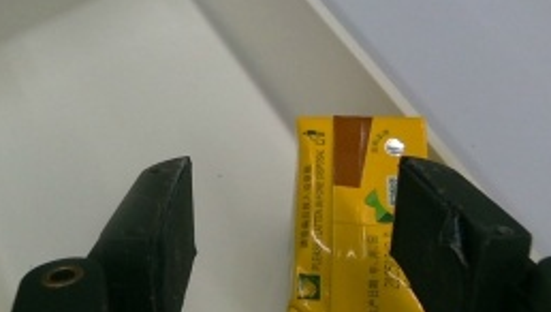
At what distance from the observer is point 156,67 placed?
11.13 inches

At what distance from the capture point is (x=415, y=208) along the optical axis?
0.09 metres

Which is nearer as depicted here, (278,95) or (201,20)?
(278,95)

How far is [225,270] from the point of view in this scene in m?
0.23

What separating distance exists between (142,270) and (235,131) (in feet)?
0.64

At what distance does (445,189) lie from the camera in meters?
0.09

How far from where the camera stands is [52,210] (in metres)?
0.25

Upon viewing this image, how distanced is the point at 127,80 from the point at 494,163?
216 millimetres

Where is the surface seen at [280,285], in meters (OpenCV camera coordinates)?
(0.003, 0.064, 0.226)

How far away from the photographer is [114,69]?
283mm

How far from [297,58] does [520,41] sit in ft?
0.50

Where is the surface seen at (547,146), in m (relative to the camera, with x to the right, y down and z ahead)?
(0.151, -0.005, 0.260)

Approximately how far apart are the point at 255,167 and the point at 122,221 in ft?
0.58

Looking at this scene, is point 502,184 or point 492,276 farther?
point 502,184

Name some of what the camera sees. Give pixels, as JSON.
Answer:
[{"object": "yellow carton", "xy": [361, 234]}]

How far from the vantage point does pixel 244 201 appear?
24.5 cm

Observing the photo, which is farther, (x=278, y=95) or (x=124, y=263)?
(x=278, y=95)

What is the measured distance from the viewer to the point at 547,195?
0.812ft
